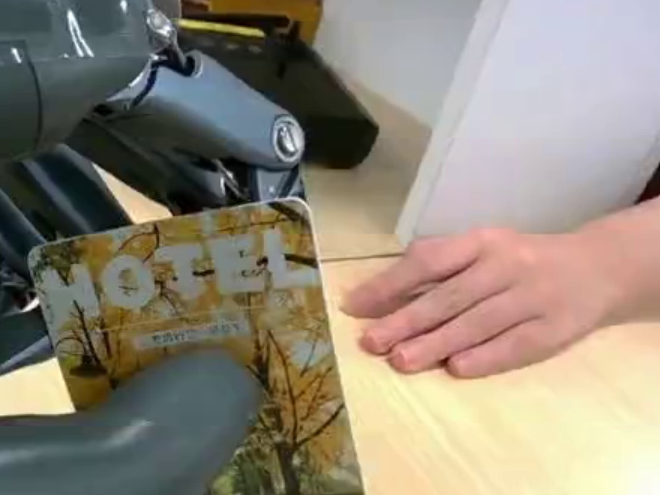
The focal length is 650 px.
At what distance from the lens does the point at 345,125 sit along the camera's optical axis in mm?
479

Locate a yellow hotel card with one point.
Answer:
(299, 440)

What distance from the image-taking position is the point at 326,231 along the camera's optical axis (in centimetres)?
41.2

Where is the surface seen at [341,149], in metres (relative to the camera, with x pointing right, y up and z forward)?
(0.006, 0.073, 0.489)

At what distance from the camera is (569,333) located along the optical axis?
35.4 cm

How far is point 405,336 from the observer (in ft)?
1.06

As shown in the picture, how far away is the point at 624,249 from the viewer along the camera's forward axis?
0.38 meters

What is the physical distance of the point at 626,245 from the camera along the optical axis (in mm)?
385

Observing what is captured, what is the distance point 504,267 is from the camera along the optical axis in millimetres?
334

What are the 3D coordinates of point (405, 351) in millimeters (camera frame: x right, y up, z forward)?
(35, -51, 315)

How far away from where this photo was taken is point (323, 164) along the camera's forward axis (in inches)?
19.39

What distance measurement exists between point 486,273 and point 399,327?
51 mm
